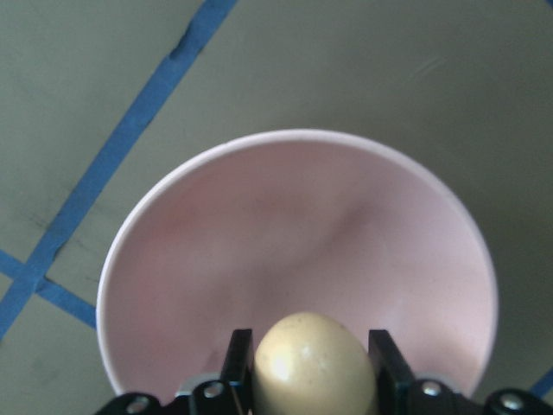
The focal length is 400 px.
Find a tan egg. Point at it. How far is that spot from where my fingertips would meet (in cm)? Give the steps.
Where the fingertips would meet: at (309, 352), depth ≈ 16.0 cm
Tan egg: at (312, 365), depth ≈ 13.0 cm
Ahead = object depth - fingertip depth = 13.0 - 16.0 = -3.0 cm
Right of the fingertips ≈ -0.1 cm
Down from the fingertips ≈ -0.7 cm
Total distance = √(ahead² + right² + down²) = √((-3.0)² + (-0.1)² + (-0.7)²) = 3.1 cm
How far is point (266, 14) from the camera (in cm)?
16.0
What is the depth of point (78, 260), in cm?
18.4
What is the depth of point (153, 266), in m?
0.155
